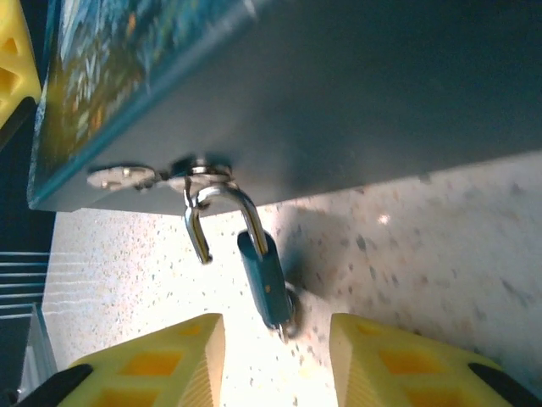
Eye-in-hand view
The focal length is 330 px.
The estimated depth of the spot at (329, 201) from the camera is 11.2 cm.
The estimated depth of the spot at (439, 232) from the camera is 8.5 cm.
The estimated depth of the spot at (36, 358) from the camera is 48.5 cm.
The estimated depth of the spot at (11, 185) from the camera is 52.5 cm.
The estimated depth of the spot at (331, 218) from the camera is 11.1 cm.
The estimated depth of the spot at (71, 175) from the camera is 8.5 cm.
